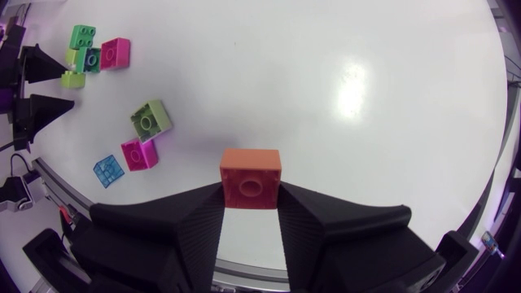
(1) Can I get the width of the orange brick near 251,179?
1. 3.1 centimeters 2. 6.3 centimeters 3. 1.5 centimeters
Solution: 1
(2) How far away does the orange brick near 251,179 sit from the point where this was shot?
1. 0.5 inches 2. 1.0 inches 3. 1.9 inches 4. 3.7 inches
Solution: 4
